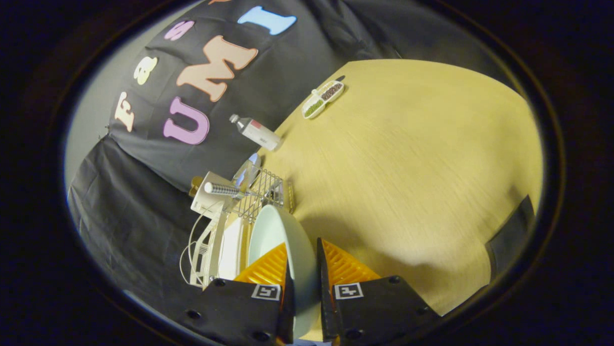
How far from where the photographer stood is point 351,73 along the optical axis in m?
0.46

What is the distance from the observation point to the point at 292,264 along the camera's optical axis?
88 mm

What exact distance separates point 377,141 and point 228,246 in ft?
1.62

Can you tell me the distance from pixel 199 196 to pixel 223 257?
0.970ft

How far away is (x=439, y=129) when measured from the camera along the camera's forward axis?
144 millimetres

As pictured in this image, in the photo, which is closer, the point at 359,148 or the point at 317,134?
the point at 359,148

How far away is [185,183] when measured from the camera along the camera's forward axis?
0.98 m

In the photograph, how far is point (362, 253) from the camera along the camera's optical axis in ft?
0.47

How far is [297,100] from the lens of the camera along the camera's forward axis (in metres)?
0.75

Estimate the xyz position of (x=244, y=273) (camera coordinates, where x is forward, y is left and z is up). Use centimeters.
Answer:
(8.1, 4.1, -7.5)

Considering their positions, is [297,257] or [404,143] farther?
[404,143]

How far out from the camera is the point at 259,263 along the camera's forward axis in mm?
95

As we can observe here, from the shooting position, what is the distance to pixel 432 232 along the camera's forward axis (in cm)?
10.1

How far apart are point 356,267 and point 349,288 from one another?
1.18 inches

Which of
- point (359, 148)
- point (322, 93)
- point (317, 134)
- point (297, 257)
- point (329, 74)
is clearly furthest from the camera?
point (329, 74)

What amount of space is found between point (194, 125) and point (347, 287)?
3.471ft

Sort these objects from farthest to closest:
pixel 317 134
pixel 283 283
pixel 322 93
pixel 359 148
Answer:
pixel 322 93, pixel 317 134, pixel 359 148, pixel 283 283

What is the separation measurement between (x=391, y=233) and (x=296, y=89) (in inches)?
31.12

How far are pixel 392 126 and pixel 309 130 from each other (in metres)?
0.24

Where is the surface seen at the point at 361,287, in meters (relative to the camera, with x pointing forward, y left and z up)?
(0.059, -0.028, -0.067)

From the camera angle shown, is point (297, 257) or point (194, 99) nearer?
point (297, 257)

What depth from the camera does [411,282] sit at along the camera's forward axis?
84 millimetres

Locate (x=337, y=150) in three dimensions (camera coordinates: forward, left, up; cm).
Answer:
(27.8, -5.3, 4.6)
